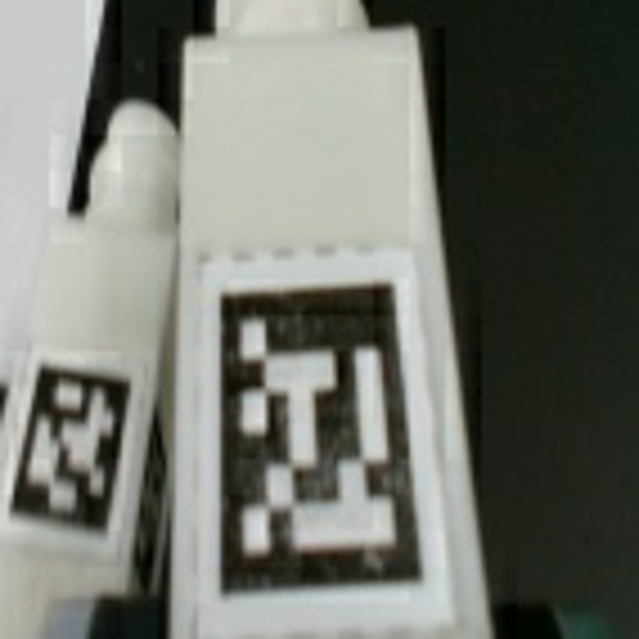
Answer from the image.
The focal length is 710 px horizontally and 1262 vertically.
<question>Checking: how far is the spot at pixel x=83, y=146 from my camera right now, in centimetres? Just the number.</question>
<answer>19.8</answer>
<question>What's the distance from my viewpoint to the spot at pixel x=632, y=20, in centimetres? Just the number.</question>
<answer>22.6</answer>
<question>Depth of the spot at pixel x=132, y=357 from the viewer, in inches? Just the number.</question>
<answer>5.7</answer>
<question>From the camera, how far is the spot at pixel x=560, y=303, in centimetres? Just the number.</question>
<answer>19.2</answer>
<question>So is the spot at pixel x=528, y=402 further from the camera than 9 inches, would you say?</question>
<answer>no</answer>
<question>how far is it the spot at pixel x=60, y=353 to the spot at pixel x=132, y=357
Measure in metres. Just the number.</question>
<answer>0.015</answer>
